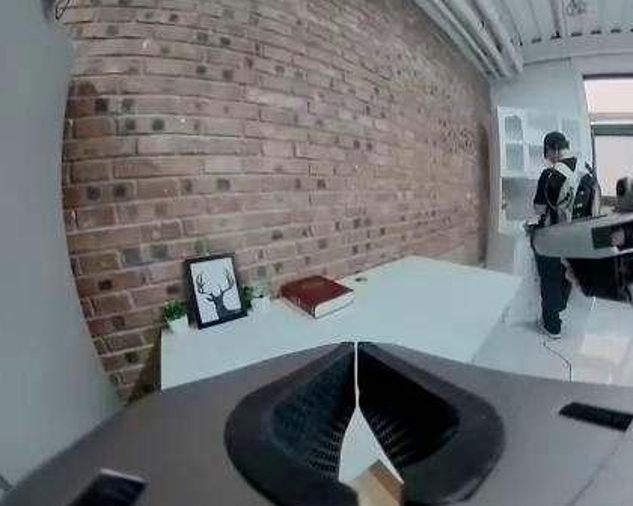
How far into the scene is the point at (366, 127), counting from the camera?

936 millimetres

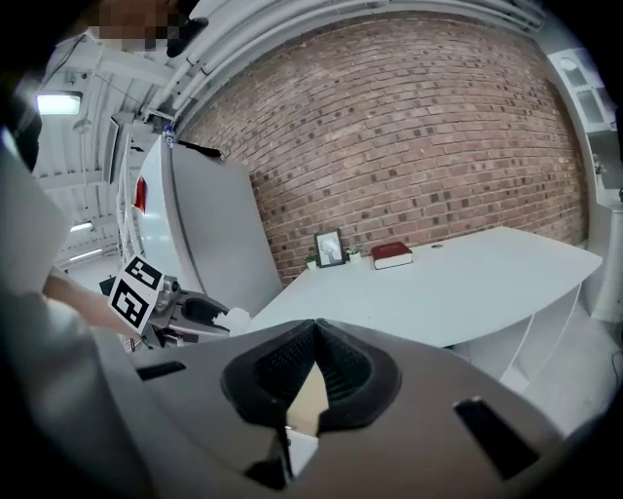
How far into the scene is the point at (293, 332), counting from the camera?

84 millimetres

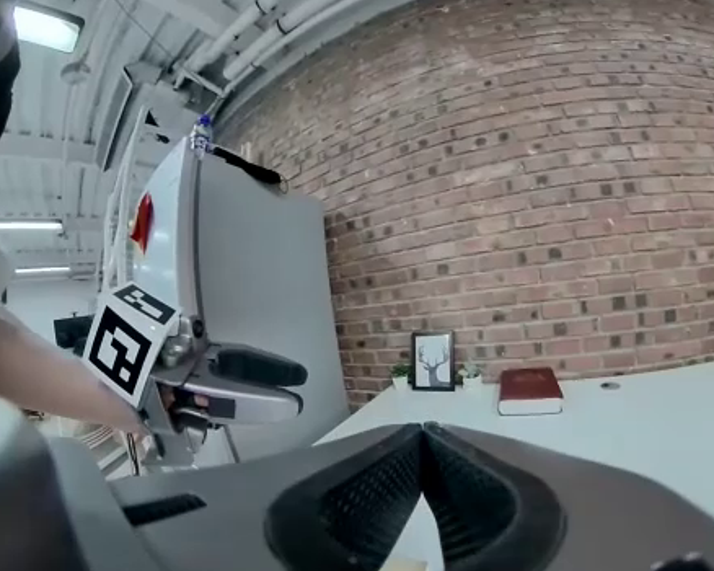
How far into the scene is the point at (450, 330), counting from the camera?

776 millimetres

